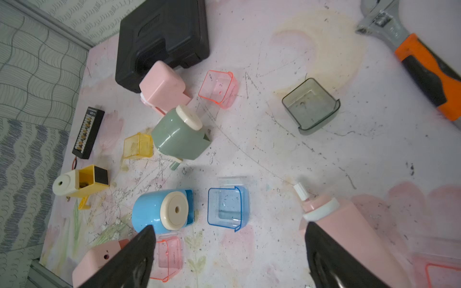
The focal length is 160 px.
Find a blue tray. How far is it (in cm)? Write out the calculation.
Position in the image: (227, 208)
Opposite edges: (207, 207), (248, 209)
Apparent size = √((248 - 207)² + (209 - 207)²) = 41 px
Real size ≈ 6.8 cm
Distance from the camera = focal length · real size / apparent size = 160 · 6.8 / 41 = 26.5 cm
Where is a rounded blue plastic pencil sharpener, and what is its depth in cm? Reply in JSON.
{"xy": [159, 211], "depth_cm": 21.7}
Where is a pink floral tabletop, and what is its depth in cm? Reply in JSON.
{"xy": [274, 154], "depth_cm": 24.7}
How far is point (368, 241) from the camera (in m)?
0.126
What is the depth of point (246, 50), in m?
0.309
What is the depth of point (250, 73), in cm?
29.5
